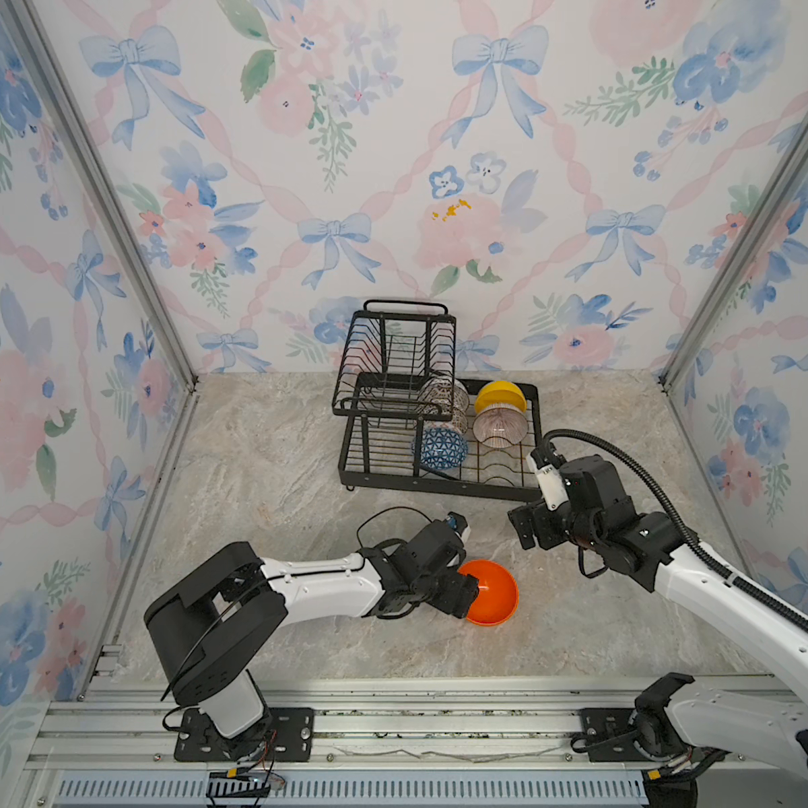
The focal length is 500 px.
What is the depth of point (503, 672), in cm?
81.6
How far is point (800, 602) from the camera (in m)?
0.86
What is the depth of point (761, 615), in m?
0.47
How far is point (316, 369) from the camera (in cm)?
123.8
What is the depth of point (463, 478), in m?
1.04
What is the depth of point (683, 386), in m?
1.22
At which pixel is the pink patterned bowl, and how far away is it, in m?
(500, 425), 1.098 m
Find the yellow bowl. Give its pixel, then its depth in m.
(497, 392), 1.073 m
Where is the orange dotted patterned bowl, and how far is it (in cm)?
(452, 415), 84.3 cm
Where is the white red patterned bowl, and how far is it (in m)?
(450, 400), 0.846 m
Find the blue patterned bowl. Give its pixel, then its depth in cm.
(444, 449), 105.7 cm
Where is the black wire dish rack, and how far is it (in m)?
(410, 424), 0.888 m
